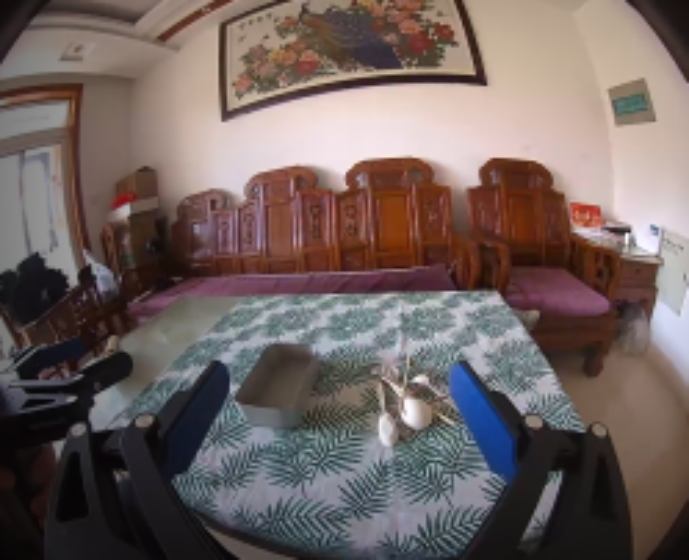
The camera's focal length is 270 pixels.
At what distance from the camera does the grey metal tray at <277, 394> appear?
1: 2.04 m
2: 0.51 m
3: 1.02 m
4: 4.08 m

2

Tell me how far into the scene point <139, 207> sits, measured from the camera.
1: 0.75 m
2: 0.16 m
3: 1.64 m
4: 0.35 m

3

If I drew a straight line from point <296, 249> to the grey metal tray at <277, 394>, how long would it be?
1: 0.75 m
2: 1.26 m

2

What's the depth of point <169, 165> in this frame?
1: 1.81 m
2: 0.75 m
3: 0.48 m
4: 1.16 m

1

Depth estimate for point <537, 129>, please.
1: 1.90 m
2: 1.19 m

2

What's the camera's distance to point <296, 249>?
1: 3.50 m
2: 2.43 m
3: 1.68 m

3

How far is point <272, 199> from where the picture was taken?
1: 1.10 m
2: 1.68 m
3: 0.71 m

2

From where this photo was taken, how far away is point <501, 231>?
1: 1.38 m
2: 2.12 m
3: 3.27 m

1

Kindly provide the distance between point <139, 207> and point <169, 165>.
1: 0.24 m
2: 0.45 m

2

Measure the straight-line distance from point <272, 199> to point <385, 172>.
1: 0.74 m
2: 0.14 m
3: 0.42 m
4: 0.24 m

1

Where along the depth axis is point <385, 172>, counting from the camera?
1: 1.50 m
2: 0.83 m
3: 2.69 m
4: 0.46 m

1

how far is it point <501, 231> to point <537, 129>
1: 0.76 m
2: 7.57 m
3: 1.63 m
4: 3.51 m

1

